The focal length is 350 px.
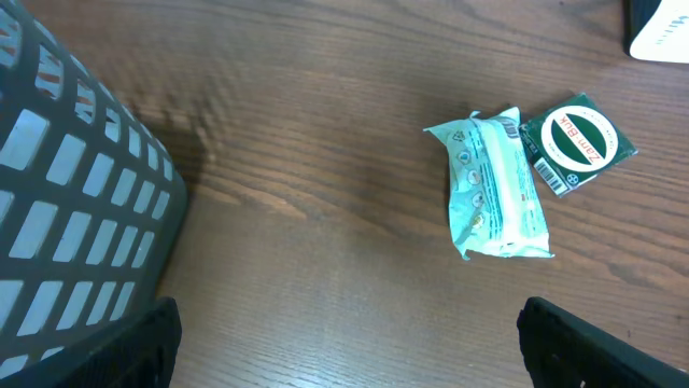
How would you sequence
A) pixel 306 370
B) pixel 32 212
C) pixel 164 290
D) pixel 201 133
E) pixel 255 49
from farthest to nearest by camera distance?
1. pixel 255 49
2. pixel 201 133
3. pixel 164 290
4. pixel 306 370
5. pixel 32 212

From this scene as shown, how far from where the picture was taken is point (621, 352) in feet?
0.211

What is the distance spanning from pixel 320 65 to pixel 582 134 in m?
0.236

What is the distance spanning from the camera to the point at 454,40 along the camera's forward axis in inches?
13.26

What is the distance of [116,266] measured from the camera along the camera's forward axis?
22.2 centimetres

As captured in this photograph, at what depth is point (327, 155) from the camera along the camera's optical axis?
314 mm

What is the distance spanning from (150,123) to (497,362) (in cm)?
37.1

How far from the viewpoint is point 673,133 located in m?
0.291

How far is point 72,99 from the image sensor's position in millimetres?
166

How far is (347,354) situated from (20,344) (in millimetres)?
192

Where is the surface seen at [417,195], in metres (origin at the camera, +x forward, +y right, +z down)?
(0.297, 0.059, 0.001)

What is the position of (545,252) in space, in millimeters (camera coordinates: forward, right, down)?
(259, 147, 43)

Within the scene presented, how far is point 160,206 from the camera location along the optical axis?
0.844 ft

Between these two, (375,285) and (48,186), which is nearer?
(48,186)

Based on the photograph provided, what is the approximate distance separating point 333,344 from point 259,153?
17.6 centimetres

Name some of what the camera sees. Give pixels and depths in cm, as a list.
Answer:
- pale green packet (495, 186): 25.6 cm

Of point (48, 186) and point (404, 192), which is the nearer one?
point (48, 186)

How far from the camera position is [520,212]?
0.251 meters
